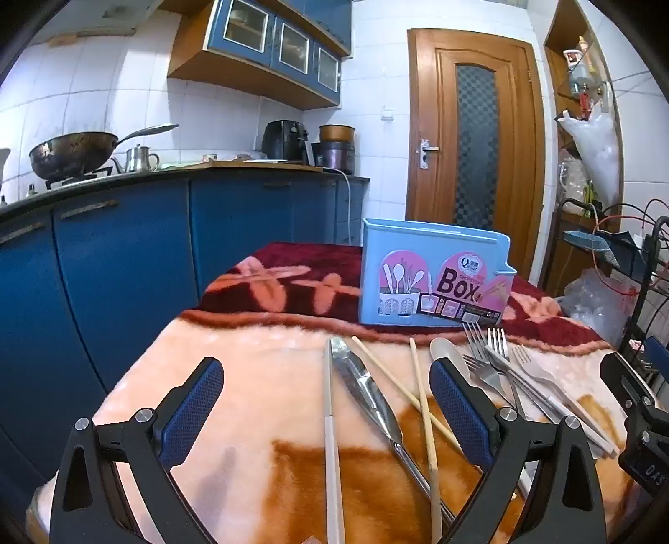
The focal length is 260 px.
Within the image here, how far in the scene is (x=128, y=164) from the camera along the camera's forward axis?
2.265 ft

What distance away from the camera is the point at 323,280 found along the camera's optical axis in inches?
14.88

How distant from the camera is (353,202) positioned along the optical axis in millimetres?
1511

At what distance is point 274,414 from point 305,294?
19.1 centimetres

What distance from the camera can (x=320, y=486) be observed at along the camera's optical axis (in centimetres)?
10.8

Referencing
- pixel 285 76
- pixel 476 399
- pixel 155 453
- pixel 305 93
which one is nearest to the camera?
pixel 155 453

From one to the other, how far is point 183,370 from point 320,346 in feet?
0.405

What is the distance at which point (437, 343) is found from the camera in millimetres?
219

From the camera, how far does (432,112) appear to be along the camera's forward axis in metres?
1.160

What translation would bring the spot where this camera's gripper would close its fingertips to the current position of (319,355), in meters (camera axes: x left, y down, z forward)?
(0.008, 0.024, 0.086)

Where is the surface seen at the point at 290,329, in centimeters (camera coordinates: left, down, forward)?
(3.8, 4.2, 25.2)

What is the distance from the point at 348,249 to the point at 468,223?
113.6cm

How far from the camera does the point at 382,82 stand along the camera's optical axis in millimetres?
1277

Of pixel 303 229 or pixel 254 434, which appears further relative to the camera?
pixel 303 229

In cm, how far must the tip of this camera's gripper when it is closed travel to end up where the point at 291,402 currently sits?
6.4

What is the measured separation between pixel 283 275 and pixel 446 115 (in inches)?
56.40

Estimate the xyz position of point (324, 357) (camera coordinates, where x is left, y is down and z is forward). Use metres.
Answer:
(0.004, 0.060, 0.213)

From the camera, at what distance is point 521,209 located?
115.5 cm

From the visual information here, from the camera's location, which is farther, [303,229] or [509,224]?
[509,224]

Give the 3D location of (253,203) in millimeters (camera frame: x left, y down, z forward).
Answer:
(252, -278, 810)

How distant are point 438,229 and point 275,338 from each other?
0.741 feet

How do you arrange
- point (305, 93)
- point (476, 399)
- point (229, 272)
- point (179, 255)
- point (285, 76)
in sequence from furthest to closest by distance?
point (305, 93) > point (285, 76) > point (179, 255) > point (229, 272) > point (476, 399)

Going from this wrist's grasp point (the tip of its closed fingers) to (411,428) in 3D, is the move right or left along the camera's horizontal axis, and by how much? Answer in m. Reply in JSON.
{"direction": "right", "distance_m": 0.055}

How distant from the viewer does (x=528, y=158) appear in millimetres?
1025

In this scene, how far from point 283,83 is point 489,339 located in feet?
4.770

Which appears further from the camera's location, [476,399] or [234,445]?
[234,445]

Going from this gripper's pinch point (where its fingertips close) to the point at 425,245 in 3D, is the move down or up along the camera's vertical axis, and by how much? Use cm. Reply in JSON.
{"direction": "up", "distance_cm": 7.5}
